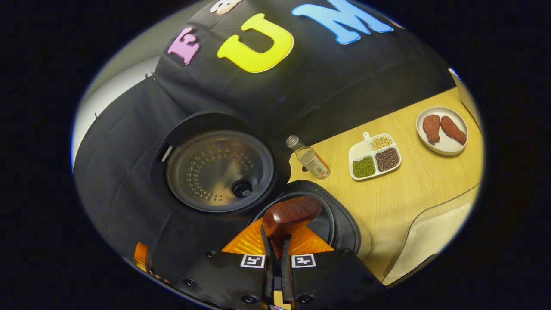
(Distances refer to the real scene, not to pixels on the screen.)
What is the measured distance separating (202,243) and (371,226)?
2.901 feet

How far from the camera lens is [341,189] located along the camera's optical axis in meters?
0.373

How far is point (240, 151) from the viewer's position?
0.725ft

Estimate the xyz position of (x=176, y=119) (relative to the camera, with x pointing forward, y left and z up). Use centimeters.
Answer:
(74.3, 69.4, 29.9)

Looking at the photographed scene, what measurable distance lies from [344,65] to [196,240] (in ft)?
4.104

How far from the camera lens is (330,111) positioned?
538mm

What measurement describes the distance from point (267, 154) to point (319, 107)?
0.438 m

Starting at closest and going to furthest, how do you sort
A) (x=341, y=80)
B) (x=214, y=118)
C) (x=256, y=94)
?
(x=214, y=118) → (x=341, y=80) → (x=256, y=94)

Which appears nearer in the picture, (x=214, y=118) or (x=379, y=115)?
(x=214, y=118)

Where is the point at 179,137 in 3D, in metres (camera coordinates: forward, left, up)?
(0.154, 0.134, 0.032)

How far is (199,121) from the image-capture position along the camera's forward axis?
0.154 metres

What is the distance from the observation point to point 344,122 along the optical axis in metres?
0.554

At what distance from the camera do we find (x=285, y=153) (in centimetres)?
80.4

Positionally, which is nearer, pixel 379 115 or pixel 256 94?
pixel 379 115

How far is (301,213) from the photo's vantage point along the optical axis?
0.251 ft

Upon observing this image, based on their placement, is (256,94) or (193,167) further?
(256,94)

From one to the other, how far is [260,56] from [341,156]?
0.573 meters

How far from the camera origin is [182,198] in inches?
8.10

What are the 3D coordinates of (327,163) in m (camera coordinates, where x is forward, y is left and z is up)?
(0.509, -0.199, -0.026)

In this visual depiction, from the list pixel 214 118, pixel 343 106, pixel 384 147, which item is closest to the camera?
pixel 214 118

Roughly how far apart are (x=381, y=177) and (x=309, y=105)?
43.4 centimetres

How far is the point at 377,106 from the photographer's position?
17.00 inches

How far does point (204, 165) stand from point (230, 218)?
0.147 metres
